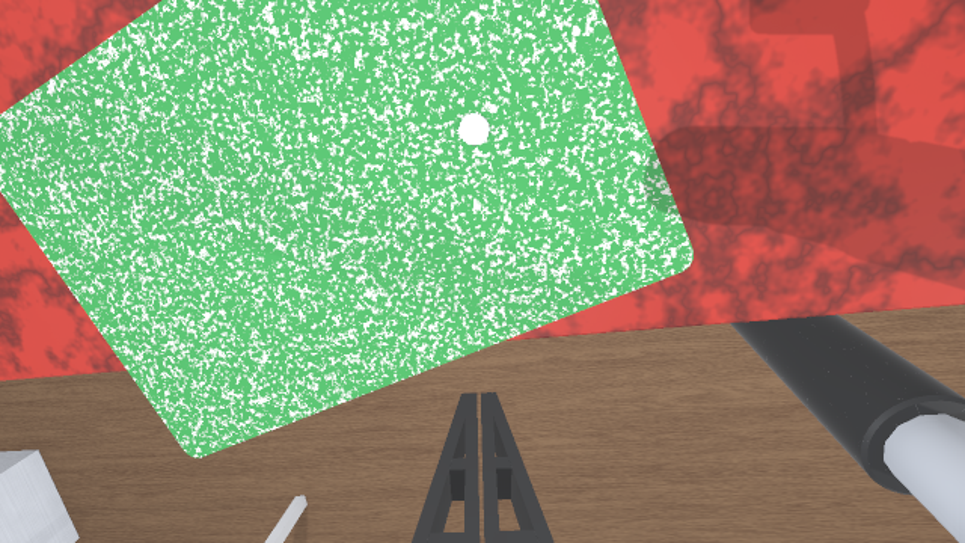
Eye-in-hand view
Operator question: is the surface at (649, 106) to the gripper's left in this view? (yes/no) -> no
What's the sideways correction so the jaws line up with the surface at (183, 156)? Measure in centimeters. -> 23.6 cm left
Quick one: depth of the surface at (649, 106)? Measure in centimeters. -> roughly 33.6 cm
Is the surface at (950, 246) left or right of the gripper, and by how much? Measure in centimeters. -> 33.6 cm right
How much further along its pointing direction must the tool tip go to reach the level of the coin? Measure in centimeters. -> roughly 27.9 cm
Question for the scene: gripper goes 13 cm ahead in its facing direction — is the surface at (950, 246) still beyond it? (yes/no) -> yes
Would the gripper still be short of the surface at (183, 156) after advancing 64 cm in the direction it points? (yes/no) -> no
